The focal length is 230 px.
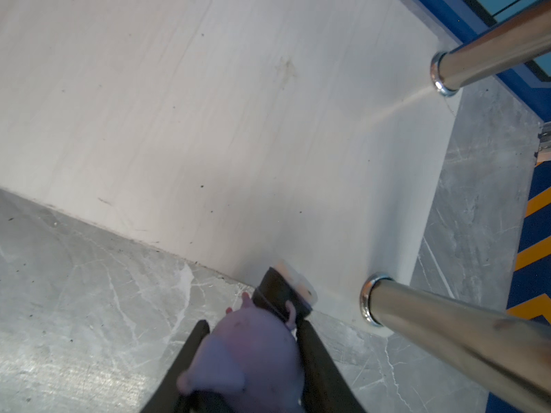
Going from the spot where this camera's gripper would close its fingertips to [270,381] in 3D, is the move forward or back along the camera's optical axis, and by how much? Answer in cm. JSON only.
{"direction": "back", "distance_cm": 2.6}

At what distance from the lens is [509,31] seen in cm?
14.3

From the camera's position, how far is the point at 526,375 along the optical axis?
89 millimetres

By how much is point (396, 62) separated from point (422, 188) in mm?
81

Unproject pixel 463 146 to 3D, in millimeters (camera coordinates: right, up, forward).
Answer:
(219, 66, 294)

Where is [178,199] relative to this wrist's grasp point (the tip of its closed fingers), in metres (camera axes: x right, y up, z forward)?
(-0.036, 0.051, 0.011)

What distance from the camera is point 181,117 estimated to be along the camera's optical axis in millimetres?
107

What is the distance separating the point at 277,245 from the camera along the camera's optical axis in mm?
126

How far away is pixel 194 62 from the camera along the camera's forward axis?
10.9 cm

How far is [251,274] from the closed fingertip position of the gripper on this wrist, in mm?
30

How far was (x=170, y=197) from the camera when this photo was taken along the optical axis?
0.344 feet

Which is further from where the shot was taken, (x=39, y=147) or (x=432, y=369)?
(x=432, y=369)

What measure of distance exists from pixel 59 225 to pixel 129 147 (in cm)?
9.1

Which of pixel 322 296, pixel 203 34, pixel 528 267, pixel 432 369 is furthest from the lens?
pixel 528 267

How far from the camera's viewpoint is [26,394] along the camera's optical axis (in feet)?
0.429

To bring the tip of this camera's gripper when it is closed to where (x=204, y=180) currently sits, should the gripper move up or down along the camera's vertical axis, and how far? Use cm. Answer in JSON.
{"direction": "up", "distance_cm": 6.0}

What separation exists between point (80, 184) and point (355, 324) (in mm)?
161

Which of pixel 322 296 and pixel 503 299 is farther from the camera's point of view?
pixel 503 299

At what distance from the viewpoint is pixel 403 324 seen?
0.129 metres

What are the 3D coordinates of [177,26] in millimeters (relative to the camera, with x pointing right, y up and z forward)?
(-48, 82, 106)

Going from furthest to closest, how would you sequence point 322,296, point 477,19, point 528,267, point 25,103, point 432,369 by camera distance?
point 528,267, point 477,19, point 432,369, point 322,296, point 25,103

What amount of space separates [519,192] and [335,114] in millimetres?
343

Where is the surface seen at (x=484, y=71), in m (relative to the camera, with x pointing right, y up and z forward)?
(0.132, 0.081, 0.159)

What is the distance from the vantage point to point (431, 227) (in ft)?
0.888

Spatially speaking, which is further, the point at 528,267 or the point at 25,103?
the point at 528,267

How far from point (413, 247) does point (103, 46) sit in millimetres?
204

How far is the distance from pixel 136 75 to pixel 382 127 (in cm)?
14.4
